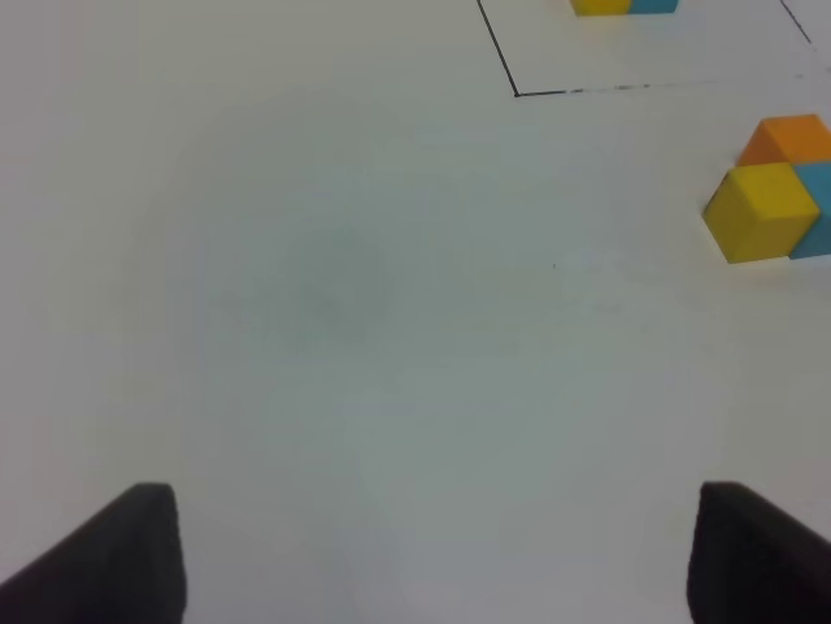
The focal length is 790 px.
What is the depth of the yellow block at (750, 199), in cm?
47.4
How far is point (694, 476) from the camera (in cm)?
38.4
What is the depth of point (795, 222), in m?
0.439
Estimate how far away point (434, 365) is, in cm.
40.5
